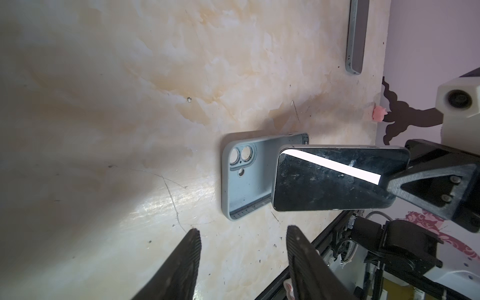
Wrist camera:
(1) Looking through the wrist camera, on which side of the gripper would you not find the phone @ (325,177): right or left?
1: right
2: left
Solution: 2: left
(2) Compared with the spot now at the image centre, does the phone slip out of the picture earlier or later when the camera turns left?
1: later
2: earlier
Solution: 2: earlier
